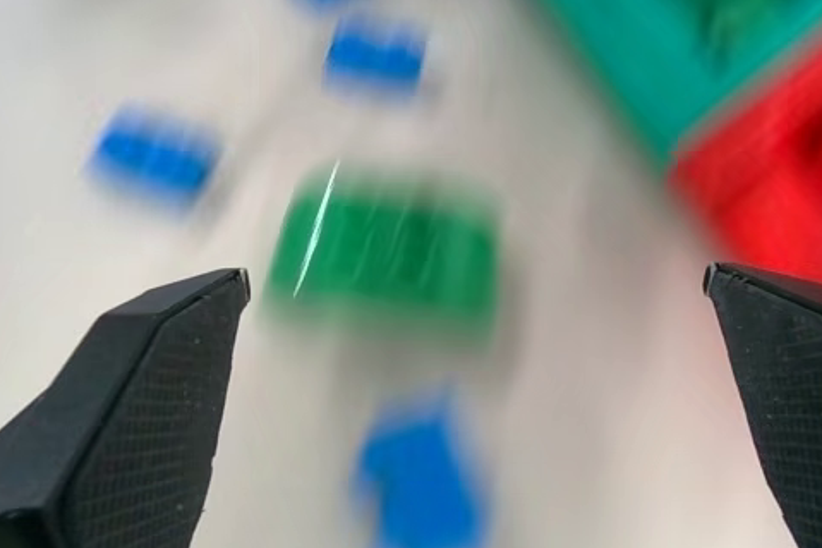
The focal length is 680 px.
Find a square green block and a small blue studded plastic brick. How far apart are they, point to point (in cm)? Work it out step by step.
Square green block: pixel (402, 246), depth ≈ 18.3 cm
Small blue studded plastic brick: pixel (162, 155), depth ≈ 19.8 cm
Gap in the image plane ≈ 7.6 cm
Depth gap = 19.8 - 18.3 = 1.5 cm
Distance = √(gap in the image plane² + depth gap²) = √(7.6² + 1.5²) = 7.7 cm
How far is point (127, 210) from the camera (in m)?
0.197
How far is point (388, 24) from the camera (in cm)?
25.2
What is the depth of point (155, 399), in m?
0.071
